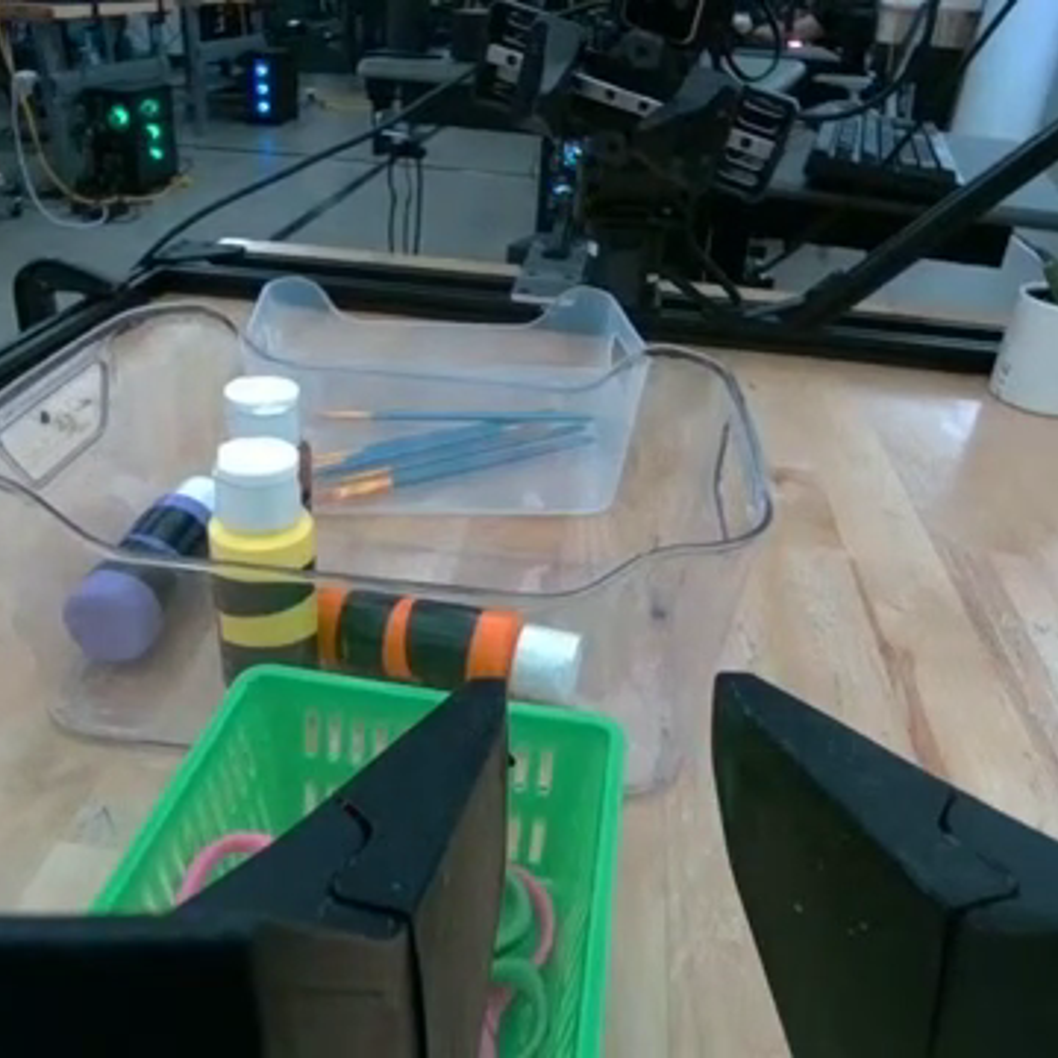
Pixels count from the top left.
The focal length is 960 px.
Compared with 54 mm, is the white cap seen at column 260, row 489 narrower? Yes
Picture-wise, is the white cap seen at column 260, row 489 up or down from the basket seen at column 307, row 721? Up
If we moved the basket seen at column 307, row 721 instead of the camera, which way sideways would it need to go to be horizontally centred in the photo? Right
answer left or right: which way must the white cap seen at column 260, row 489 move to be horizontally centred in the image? Right
